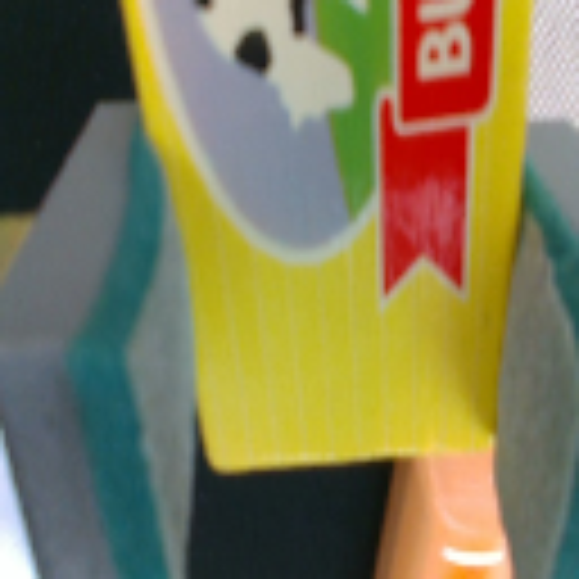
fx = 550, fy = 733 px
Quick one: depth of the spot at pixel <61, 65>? About 14.9 centimeters
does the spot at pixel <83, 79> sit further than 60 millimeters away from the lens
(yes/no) Yes
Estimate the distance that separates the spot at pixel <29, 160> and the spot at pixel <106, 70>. About 3.0 centimeters
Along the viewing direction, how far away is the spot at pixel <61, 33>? About 14.7 centimeters
